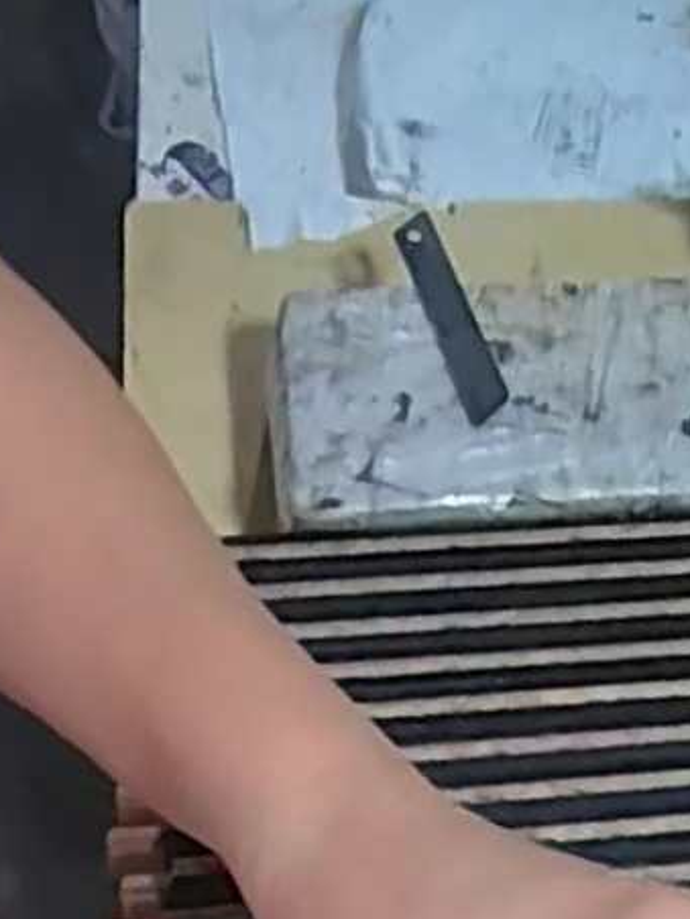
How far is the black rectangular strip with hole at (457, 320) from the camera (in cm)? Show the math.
Edges: (411, 216), (493, 417)
True size ≈ 8.2 cm
Size in the image = √((493 − 411)² + (417 − 216)²) = 217 px
Focal length ≈ 1460 px
Distance = focal length × true size ÷ size in the image = 1460 × 8.2 ÷ 217 = 55.2 cm
